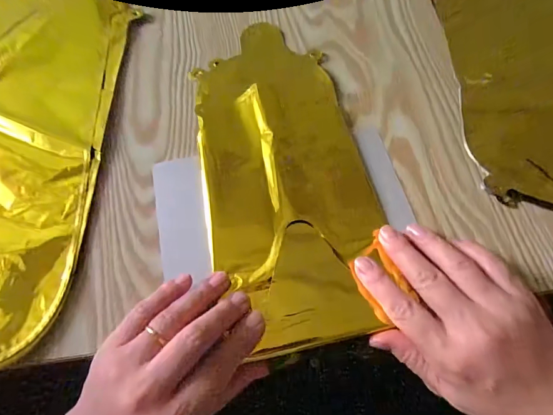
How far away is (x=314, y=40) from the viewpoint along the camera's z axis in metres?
0.378

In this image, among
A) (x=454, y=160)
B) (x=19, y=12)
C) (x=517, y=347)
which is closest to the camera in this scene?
(x=517, y=347)

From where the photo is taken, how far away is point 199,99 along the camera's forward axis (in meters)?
0.335

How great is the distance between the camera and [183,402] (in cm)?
20.8

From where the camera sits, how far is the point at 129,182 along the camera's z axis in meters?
0.304

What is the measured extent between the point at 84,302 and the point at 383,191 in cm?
23.5

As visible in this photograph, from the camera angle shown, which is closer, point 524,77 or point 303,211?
point 303,211

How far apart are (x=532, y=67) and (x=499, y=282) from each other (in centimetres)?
29.3

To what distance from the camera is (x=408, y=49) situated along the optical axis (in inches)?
14.74

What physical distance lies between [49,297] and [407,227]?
10.08 inches

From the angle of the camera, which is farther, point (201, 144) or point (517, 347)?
point (201, 144)

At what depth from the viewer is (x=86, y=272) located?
266 millimetres

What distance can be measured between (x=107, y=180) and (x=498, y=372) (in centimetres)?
29.9

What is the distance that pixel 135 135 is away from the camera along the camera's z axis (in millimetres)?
323

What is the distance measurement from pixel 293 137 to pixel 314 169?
0.035 meters

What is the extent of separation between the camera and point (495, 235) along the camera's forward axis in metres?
0.285

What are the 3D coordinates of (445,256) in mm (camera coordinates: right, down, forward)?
(114, 33, 252)

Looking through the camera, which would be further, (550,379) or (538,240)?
(538,240)

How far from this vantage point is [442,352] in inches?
8.71

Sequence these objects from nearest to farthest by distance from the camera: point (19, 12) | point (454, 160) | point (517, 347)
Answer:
point (517, 347) → point (454, 160) → point (19, 12)

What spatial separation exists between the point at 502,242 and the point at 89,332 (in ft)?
0.989

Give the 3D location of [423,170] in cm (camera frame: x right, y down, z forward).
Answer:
(12.2, -3.0, 31.1)

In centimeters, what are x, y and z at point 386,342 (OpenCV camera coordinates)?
(7.3, 8.9, 24.8)
